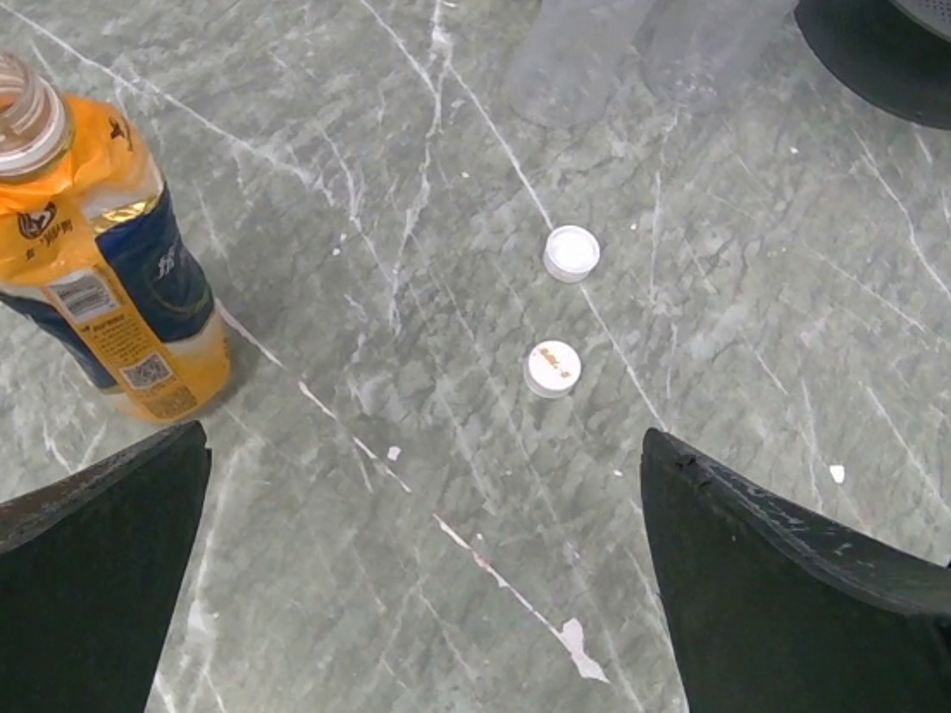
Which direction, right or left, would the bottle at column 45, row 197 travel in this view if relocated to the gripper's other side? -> right
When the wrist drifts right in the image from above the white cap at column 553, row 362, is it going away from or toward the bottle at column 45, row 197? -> away from
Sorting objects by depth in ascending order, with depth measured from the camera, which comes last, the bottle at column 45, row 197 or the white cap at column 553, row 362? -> the white cap
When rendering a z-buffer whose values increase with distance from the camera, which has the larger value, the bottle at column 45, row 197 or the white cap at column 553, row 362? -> the white cap
